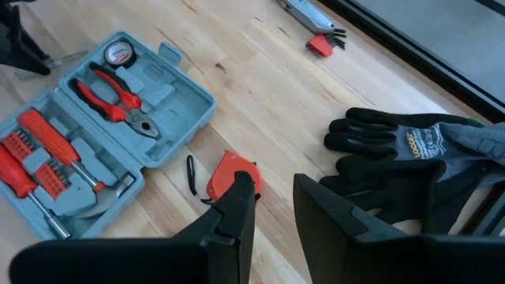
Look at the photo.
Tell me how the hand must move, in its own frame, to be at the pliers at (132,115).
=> Left 168 mm, down 28 mm, forward 230 mm
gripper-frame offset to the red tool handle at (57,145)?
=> Left 257 mm, down 60 mm, forward 202 mm
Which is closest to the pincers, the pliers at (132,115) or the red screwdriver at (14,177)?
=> The pliers
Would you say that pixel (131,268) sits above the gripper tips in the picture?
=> No
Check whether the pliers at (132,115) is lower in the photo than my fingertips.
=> No
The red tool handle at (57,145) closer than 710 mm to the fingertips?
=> Yes
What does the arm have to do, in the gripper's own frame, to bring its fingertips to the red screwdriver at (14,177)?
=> Left 297 mm, down 90 mm, forward 175 mm
